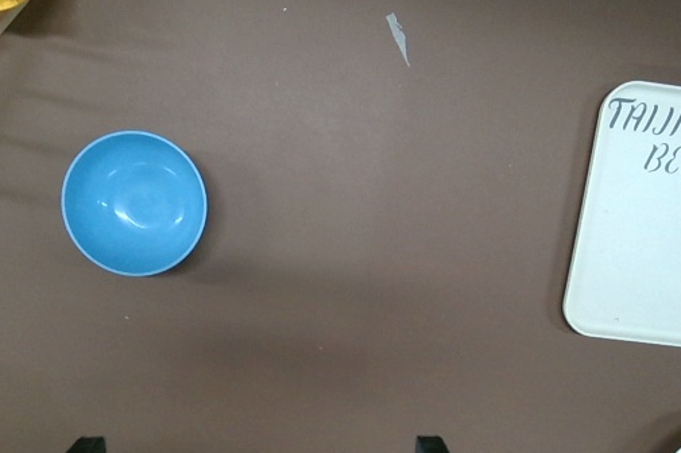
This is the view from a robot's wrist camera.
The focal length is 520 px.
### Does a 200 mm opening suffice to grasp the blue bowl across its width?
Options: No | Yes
Yes

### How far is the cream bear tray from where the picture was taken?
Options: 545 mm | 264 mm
545 mm

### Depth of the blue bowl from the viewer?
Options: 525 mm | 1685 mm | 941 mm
525 mm

